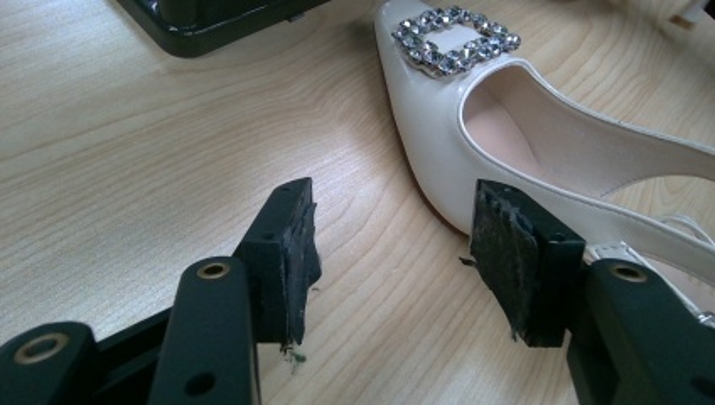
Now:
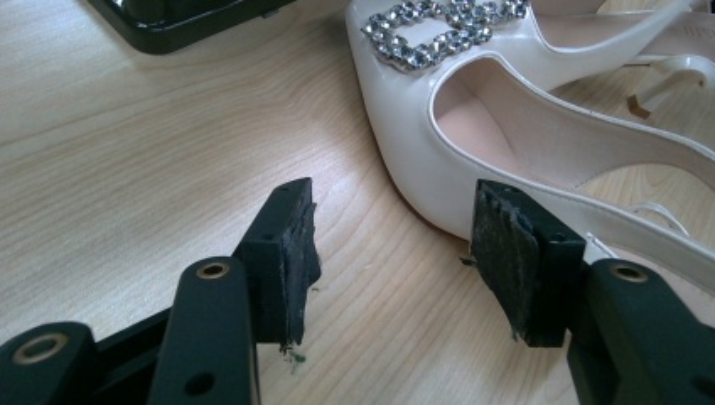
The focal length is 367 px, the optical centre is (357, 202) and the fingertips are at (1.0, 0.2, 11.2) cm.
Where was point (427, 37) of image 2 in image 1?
[457, 44]
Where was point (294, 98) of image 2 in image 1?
[320, 102]
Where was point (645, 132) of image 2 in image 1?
[675, 143]
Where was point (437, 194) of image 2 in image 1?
[463, 199]
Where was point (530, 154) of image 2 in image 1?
[554, 161]
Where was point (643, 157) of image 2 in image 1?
[672, 168]
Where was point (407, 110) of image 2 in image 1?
[436, 115]
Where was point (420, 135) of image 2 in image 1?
[449, 140]
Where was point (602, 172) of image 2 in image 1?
[630, 182]
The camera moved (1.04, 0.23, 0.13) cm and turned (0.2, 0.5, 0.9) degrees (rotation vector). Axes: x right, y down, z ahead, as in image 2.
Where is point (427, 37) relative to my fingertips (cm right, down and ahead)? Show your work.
Same point in image 1: (457, 44)
Lens distortion: small
Corrected for the turn = (457, 44) rotated by (-0.2, -0.5, -0.9) degrees = (451, 44)
Disparity in x = 451 − 427 = 24 px
Pixels from centre = 451 − 357 = 94 px
Depth = (focal length × move right − pixels from centre × move ahead) ÷ disparity = (367 × 1.04 − 94 × 0.13) ÷ 24 = (381.68 − 12.22) ÷ 24 = 369.46 ÷ 24 = 15.4 cm
Right of the camera = (x − centre x) × depth ÷ focal length = (427 − 357) × 15.4 ÷ 367 = 2.9 cm
Down from the camera = (y − centre y) × depth ÷ focal length = (37 − 202) × 15.4 ÷ 367 = -6.9 cm
From the fingertips = (right, down, depth) − fingertips = (2.9, -6.9, 15.4) − (1.0, 0.2, 11.2) = (1.9, -7.1, 4.2) cm
Between the fingers? no
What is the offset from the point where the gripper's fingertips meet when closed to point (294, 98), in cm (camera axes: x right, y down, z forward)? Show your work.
Same point in image 1: (320, 102)
Lens distortion: small
Corrected for the turn = (320, 102) rotated by (-0.2, -0.5, -0.9) degrees = (315, 104)
Disparity in x = 315 − 294 = 21 px
Pixels from centre = 315 − 357 = -42 px
Depth = (focal length × move right − pixels from centre × move ahead) ÷ disparity = (367 × 1.04 − (-42) × 0.13) ÷ 21 = (381.68 − (-5.46)) ÷ 21 = 387.14 ÷ 21 = 18.4 cm
Right of the camera = (x − centre x) × depth ÷ focal length = (294 − 357) × 18.4 ÷ 367 = -3.2 cm
Down from the camera = (y − centre y) × depth ÷ focal length = (98 − 202) × 18.4 ÷ 367 = -5.2 cm
From the fingertips = (right, down, depth) − fingertips = (-3.2, -5.2, 18.4) − (1.0, 0.2, 11.2) = (-4.2, -5.4, 7.2) cm
Between the fingers? no
